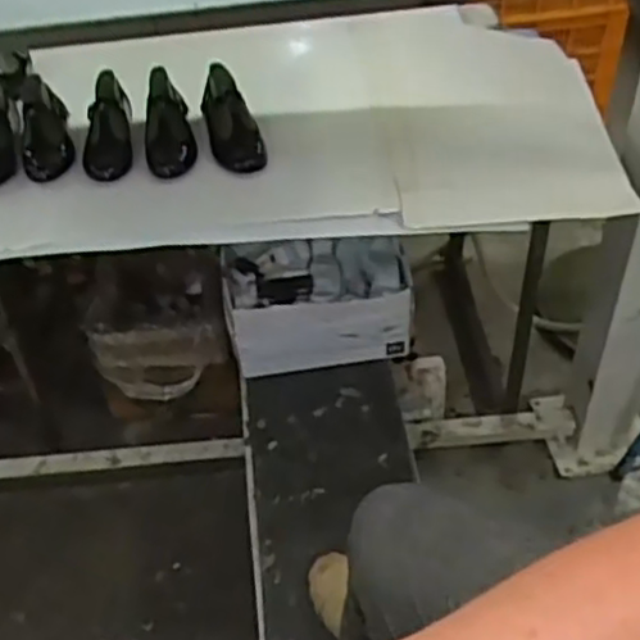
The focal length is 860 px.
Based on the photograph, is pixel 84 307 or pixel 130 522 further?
pixel 84 307

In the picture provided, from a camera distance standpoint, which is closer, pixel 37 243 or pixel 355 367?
pixel 37 243

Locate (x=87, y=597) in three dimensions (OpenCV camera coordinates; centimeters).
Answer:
(-41.2, 49.1, 150.5)

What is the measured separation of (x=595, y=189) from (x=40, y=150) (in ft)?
2.58

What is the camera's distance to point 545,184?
1137mm

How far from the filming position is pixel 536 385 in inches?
70.07

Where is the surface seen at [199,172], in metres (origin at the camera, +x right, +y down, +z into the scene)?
(-0.171, -0.209, 1.209)

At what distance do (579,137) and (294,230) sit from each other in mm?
415

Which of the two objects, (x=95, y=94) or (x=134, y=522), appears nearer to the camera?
(x=95, y=94)

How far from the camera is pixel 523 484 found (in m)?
1.63

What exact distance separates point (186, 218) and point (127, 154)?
0.15 metres

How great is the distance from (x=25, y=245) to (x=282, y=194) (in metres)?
0.35

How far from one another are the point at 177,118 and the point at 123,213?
0.17 metres

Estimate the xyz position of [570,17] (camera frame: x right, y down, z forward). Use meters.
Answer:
(0.566, -0.687, 1.981)

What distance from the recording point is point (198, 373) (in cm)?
169.1

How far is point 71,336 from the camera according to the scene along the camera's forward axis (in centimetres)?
189.7

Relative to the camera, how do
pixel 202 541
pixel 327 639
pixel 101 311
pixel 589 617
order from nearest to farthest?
pixel 589 617 < pixel 327 639 < pixel 202 541 < pixel 101 311

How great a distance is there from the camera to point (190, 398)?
5.692 ft

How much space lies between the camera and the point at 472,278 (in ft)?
6.46

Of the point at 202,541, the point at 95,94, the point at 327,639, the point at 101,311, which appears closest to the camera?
the point at 327,639

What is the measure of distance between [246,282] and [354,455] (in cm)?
34.8

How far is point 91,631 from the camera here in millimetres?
1469

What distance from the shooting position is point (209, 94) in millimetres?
1274
